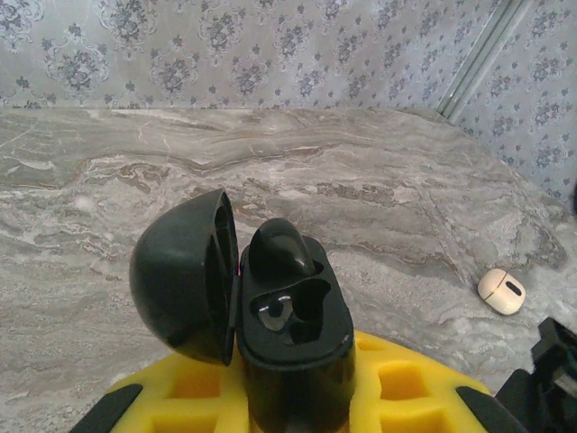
If this photo were rotated 90 degrees counterclockwise, would the lid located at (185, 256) end up nearer the bottom or top? -> Bottom
From the camera's perspective, is 'to the left of the lid' a wrong description of where the seated earbud located at (279, 256) is? -> Yes
